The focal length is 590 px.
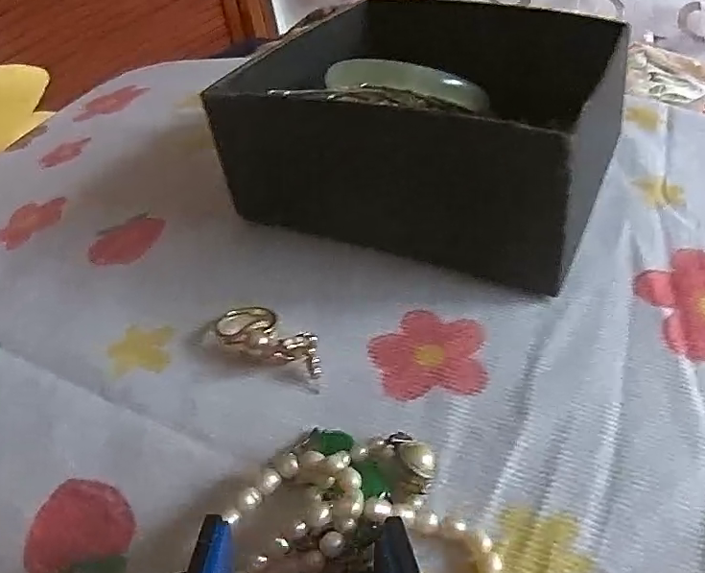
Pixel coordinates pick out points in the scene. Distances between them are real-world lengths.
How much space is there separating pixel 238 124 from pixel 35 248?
12.7 cm

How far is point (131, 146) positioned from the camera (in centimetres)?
31.6

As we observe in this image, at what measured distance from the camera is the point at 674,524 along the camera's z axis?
0.116 meters

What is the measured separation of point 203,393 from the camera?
166 millimetres

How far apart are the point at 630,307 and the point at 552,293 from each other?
26 millimetres

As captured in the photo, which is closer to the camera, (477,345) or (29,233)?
(477,345)

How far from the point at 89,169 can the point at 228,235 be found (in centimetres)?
13.4

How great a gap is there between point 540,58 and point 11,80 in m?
0.584

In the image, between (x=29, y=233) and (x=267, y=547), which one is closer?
(x=267, y=547)

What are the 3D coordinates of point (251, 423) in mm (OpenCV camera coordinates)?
(-27, 37, 156)

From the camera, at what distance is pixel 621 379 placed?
5.95 inches

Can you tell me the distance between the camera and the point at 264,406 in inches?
6.30

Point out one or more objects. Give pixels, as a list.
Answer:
- pale green bangle (408, 83)

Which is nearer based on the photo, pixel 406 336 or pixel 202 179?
pixel 406 336

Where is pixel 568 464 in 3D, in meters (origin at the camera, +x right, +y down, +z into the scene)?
(0.054, 0.042, 0.134)

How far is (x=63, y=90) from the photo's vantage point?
89.2 cm

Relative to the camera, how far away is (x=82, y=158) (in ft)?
1.044

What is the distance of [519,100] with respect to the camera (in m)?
0.253
